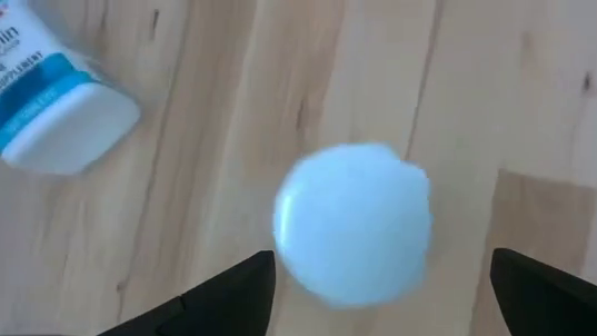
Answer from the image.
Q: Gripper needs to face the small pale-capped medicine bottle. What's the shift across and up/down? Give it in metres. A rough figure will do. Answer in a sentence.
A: To aim the arm at the small pale-capped medicine bottle, jog it 0.12 meters left and 0.04 meters up.
